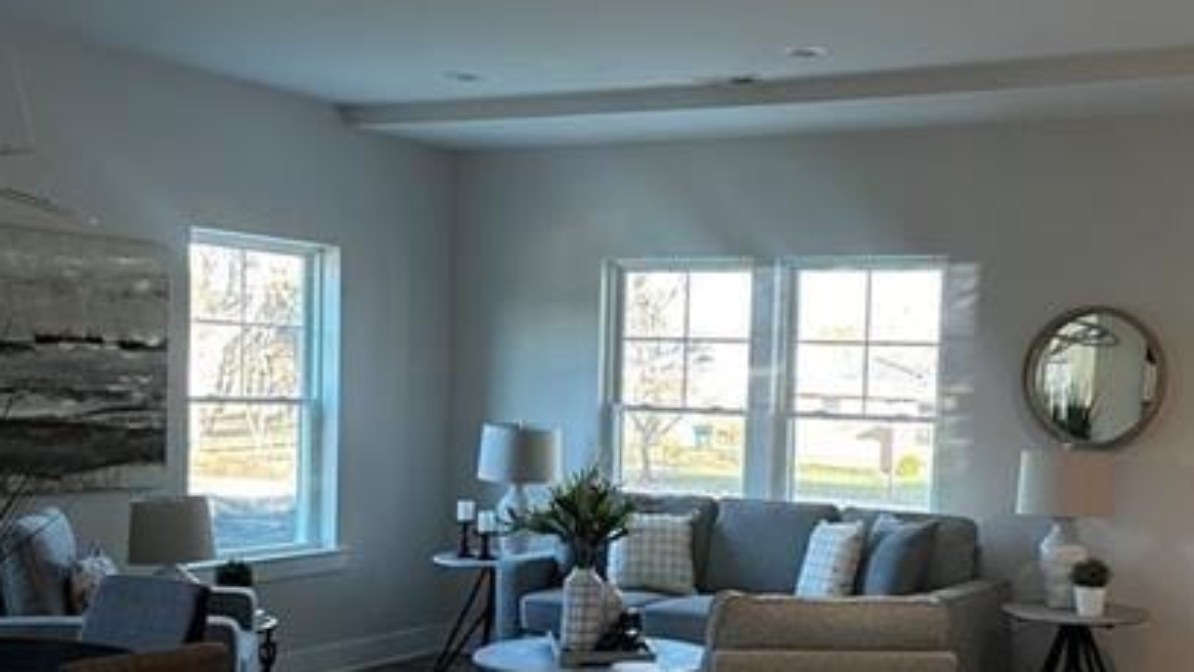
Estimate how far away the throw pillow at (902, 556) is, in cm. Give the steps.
Edges: (895, 516), (895, 597)
Real size ≈ 33.9 cm
Size in the image = 597 − 516 = 81 px
Focal length ≈ 1450 px
Distance from the camera = focal length × real size / size in the image = 1450 × 33.9 / 81 = 606.9 cm
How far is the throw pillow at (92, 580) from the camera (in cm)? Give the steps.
Edges: (109, 555), (70, 607)
Real size ≈ 22.7 cm
Size in the image = √((109 − 70)² + (607 − 555)²) = 65 px
Distance from the camera = focal length × real size / size in the image = 1450 × 22.7 / 65 = 506.4 cm
